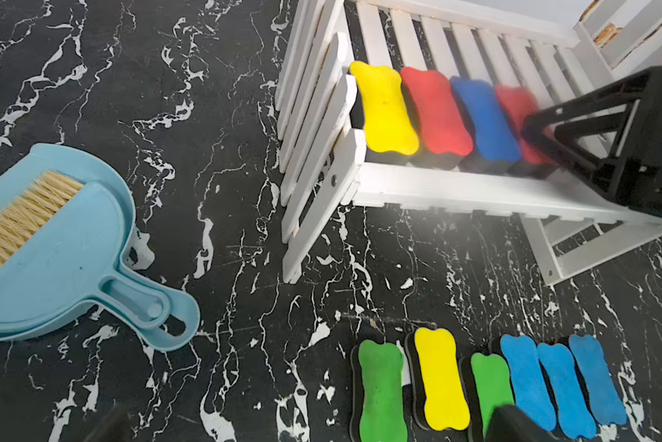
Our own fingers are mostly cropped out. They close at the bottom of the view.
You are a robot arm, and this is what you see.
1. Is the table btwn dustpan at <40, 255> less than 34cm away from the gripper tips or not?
yep
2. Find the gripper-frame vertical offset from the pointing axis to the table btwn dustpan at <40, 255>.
down by 6.1cm
